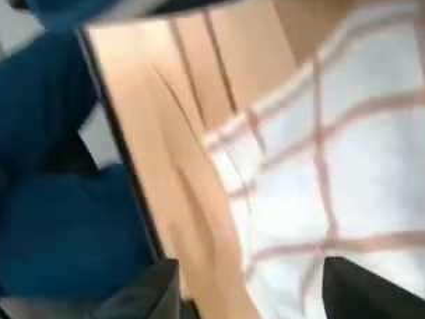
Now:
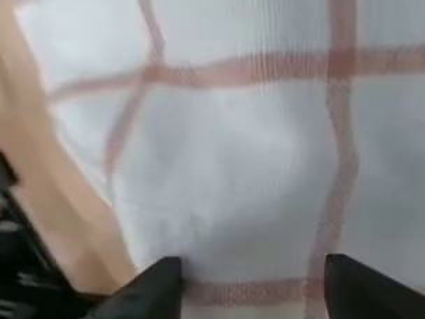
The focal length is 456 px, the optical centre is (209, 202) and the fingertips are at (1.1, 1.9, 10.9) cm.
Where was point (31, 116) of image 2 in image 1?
[224, 279]
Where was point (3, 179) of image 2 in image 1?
out of view
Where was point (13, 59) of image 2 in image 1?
[222, 240]
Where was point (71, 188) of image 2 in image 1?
out of view
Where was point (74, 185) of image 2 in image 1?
out of view
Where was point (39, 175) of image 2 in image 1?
out of view
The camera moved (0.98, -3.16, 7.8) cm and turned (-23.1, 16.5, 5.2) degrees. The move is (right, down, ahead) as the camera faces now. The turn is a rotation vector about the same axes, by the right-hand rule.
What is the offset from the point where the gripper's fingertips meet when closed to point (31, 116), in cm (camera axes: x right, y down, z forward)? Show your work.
Match in image 1: (224, 279)
Lens distortion: small
With the camera's turn undone = (224, 279) rotated by (23.1, -16.5, -5.2) degrees = (86, 95)
Shift in x = 86 - 31 = 55 px
Pixels from centre = 86 - 209 = -123 px
Depth = (focal length * move right - pixels from centre * move ahead) / shift = (456 * 0.98 - (-123) * 7.8) / 55 = (446.88 - (-959.4)) / 55 = 1406.28 / 55 = 25.6 cm
Right of the camera = (x - centre x) * depth / focal length = (31 - 209) * 25.6 / 456 = -10.0 cm
Down from the camera = (y - centre y) * depth / focal length = (116 - 202) * 25.6 / 456 = -4.8 cm
From the fingertips = (right, down, depth) - fingertips = (-10.0, -4.8, 25.6) - (1.1, 1.9, 10.9) = (-11.1, -6.7, 14.7) cm
Would the fingertips close on that exact spot? no
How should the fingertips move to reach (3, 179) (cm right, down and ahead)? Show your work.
Match in image 1: out of view, so can't triangulate
Depth ~ 29.2 cm
Right of the camera = (x - centre x) * depth / focal length = (3 - 209) * 29.2 / 456 = -13.2 cm
Down from the camera = (y - centre y) * depth / focal length = (179 - 202) * 29.2 / 456 = -1.5 cm
From the fingertips = (right, down, depth) - fingertips = (-13.2, -1.5, 29.2) - (1.1, 1.9, 10.9) = (-14.3, -3.4, 18.3) cm
Would the fingertips close on that exact spot? no
